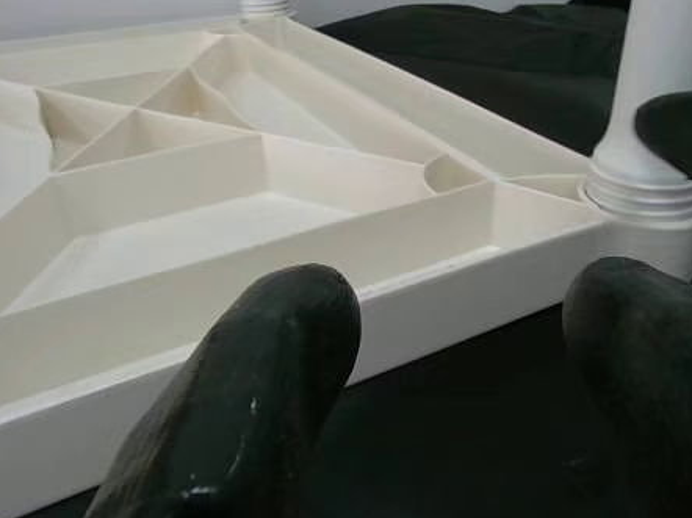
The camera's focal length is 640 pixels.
1. Distance of pixel [0, 243] relative to pixel [462, 188]?
(1) 389 mm (2) 95 mm (3) 192 mm
(3) 192 mm
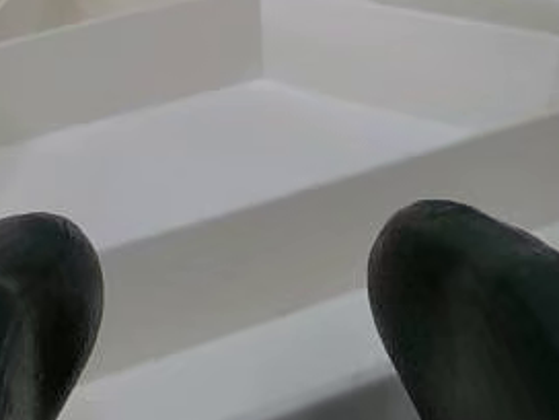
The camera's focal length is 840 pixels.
2. Distance of pixel [70, 151] relative to pixel [185, 101]?
(1) 89 mm (2) 44 mm
(2) 44 mm
